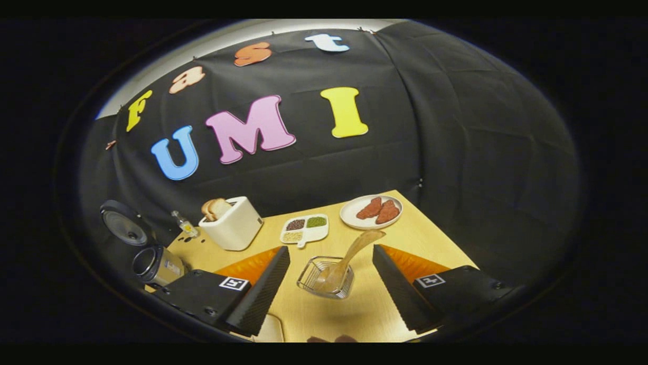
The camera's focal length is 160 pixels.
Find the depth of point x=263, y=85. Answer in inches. 20.4
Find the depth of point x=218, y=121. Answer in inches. 21.7
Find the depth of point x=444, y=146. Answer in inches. 23.1
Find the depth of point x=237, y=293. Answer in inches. 2.1
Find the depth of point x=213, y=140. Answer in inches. 23.1
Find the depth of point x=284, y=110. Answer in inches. 22.9
